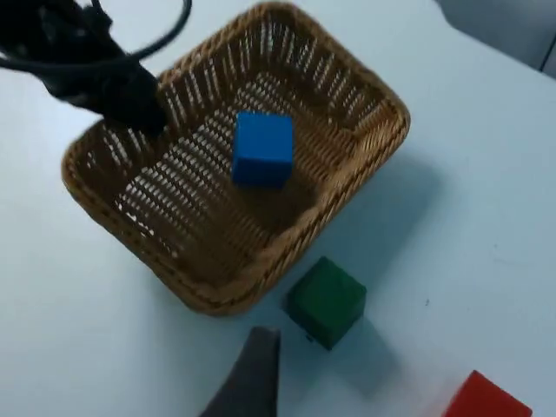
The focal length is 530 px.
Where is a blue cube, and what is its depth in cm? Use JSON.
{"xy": [263, 148], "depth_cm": 50.4}
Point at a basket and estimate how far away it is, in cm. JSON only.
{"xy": [391, 113], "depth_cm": 52.1}
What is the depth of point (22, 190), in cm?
56.8
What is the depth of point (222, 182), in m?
0.552
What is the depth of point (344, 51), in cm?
55.5
